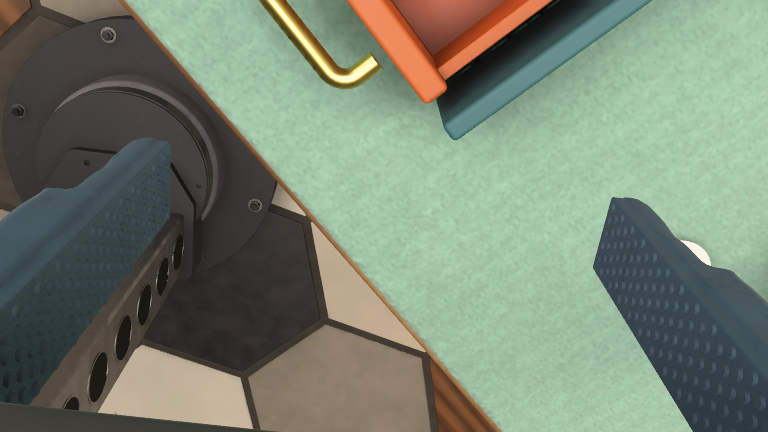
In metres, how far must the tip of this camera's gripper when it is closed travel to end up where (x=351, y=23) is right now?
0.258

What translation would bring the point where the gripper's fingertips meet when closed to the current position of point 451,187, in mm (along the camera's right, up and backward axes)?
(45, 17, -270)

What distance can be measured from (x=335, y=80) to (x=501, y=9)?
10.3 centimetres

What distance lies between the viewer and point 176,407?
4.889 ft

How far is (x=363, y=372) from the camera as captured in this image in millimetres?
1453

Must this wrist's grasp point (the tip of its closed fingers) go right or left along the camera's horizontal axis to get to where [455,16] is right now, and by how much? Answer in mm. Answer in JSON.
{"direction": "right", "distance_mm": 41}

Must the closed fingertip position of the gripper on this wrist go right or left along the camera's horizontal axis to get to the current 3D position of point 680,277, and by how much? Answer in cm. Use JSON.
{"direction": "right", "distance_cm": 6.6}

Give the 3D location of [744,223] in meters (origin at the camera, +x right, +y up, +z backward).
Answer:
(0.252, -0.005, -0.488)

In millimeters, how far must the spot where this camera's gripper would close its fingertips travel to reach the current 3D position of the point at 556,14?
244

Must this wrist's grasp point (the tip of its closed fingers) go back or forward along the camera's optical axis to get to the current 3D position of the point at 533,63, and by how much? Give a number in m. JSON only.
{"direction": "forward", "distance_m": 0.153}

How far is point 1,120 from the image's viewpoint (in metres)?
1.250

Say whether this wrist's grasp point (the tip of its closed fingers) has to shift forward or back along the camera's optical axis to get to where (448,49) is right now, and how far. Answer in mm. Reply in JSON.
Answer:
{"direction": "forward", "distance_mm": 199}

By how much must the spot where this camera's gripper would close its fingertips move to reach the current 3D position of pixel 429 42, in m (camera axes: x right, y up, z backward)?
(0.026, 0.102, -0.212)

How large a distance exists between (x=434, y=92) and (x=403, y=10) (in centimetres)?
6.4

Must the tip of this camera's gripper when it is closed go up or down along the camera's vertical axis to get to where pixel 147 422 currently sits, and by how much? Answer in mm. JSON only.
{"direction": "down", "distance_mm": 25}

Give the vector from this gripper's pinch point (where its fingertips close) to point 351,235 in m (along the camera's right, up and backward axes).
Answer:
(-0.024, -0.017, -0.285)

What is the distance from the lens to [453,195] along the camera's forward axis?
0.481 meters

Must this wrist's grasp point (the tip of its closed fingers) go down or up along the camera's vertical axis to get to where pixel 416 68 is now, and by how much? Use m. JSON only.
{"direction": "up", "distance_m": 0.077}

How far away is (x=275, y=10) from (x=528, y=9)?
13.5 cm

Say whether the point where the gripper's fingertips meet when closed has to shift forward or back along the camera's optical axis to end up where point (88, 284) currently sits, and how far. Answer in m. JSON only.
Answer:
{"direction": "back", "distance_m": 0.061}
